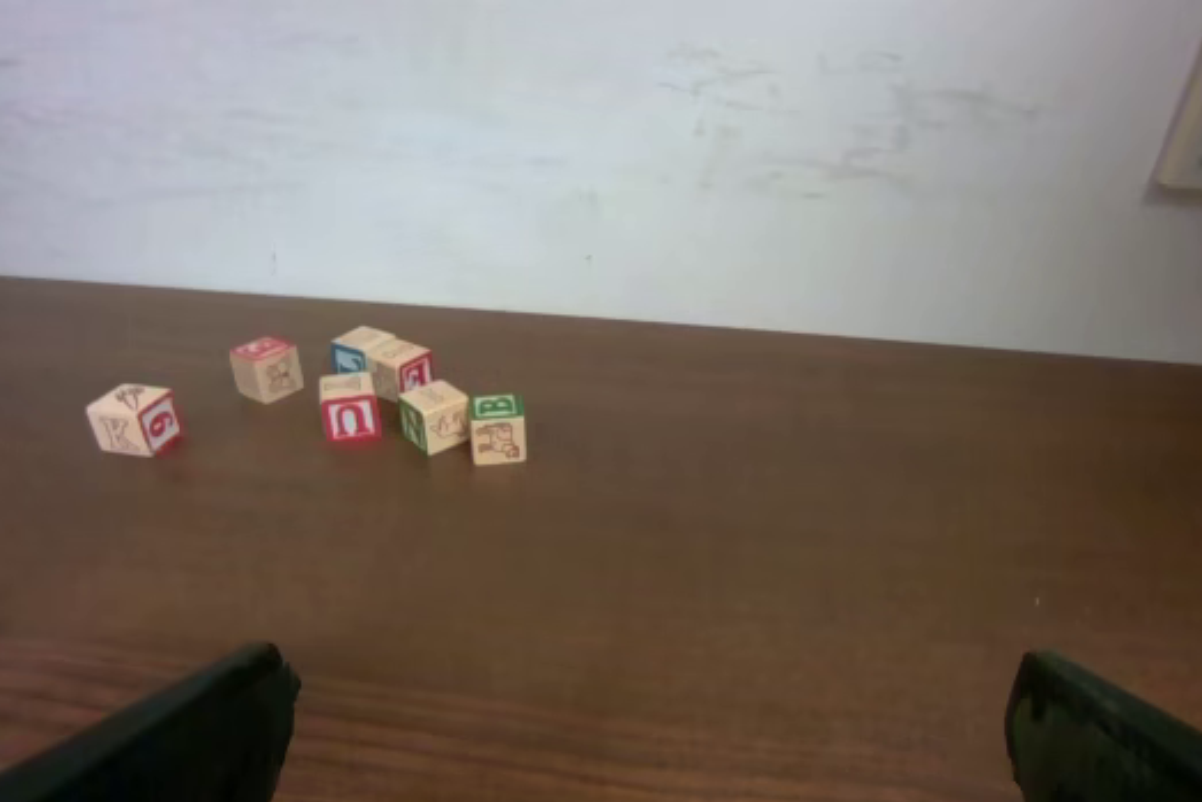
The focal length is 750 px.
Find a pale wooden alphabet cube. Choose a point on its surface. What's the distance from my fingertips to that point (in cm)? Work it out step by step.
Where the fingertips would meet: pixel (644, 685), depth ≈ 9.5 cm
Pale wooden alphabet cube: pixel (134, 417), depth ≈ 40.6 cm
Forward = object depth - fingertip depth = 40.6 - 9.5 = 31.1 cm
Right of the fingertips ≈ -28.1 cm
Down from the fingertips ≈ -3.2 cm
Straight-line distance = √(forward² + right² + down²) = √(31.1² + (-28.1)² + (-3.2)²) = 42.0 cm
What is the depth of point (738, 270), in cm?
60.4
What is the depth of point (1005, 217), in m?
0.567
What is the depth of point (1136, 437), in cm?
50.5
